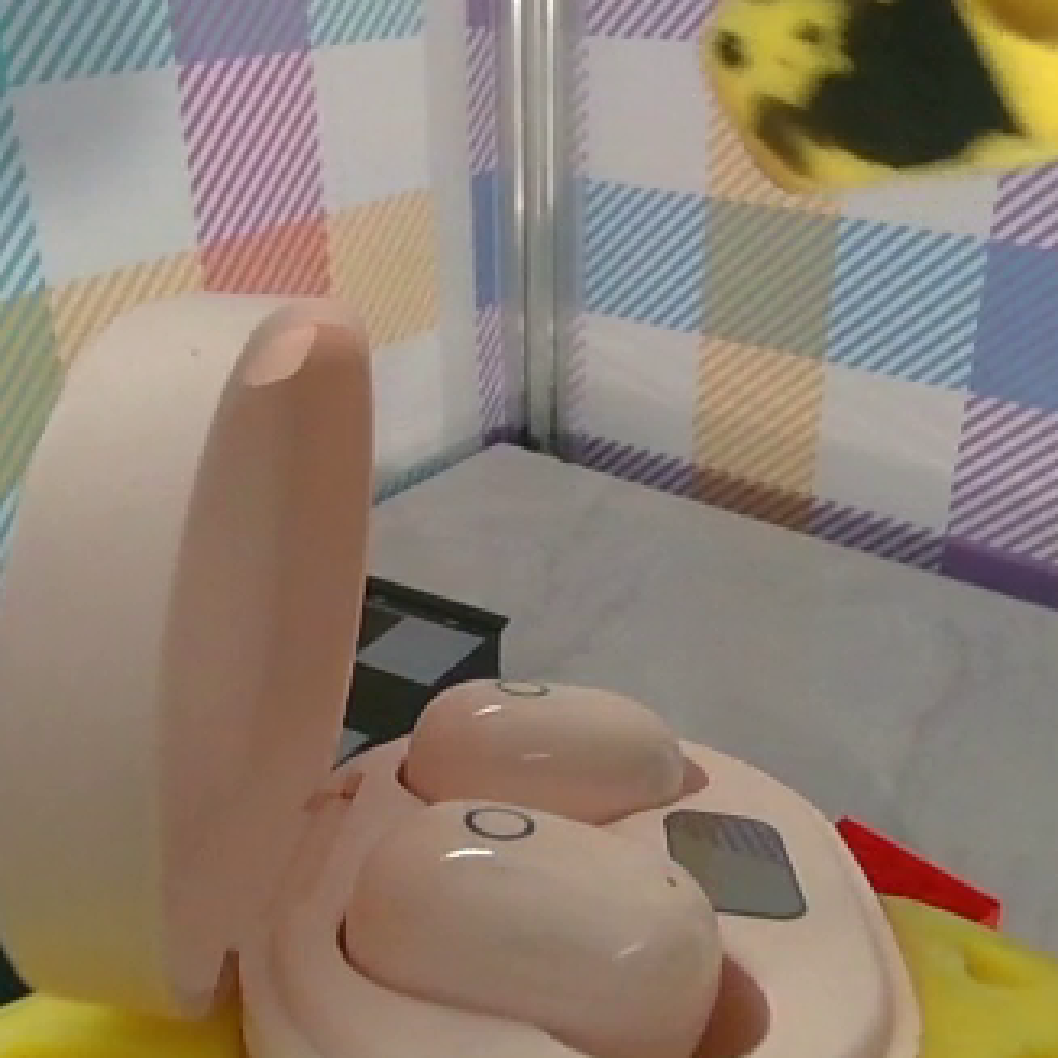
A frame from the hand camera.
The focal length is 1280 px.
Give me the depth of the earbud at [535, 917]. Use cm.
6.3
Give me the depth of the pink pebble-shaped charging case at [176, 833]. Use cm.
5.6
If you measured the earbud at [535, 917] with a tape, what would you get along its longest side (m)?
0.019
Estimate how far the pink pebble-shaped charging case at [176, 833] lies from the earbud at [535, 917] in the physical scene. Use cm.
1.8
